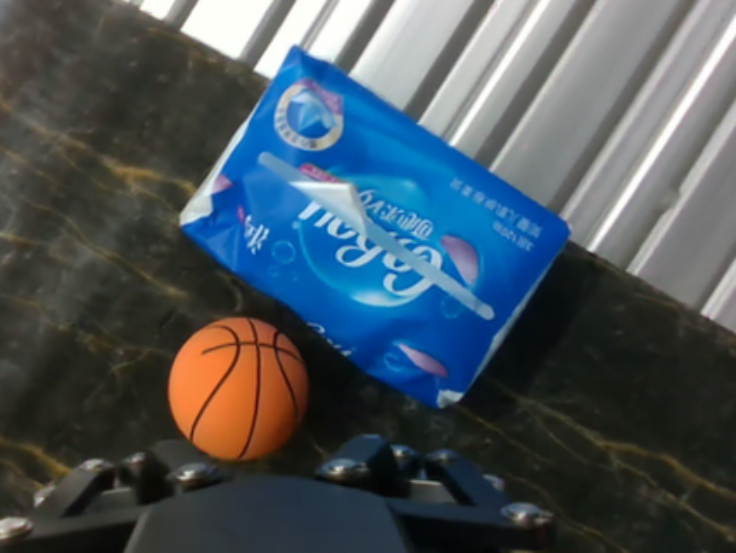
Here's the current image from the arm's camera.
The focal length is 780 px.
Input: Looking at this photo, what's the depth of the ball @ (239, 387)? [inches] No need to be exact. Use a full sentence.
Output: From the viewpoint of this photo, the ball @ (239, 387) is 12 in away.
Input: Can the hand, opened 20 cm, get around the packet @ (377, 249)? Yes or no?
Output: Yes
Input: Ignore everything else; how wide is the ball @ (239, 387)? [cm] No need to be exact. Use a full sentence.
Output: From the image, the width of the ball @ (239, 387) is estimated at 6 cm.
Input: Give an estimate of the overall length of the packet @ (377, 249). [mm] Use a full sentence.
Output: At full length, the packet @ (377, 249) measures close to 138 mm.
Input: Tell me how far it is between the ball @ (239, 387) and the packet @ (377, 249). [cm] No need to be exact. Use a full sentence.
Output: From the ball @ (239, 387) to the packet @ (377, 249) it is 8 cm.
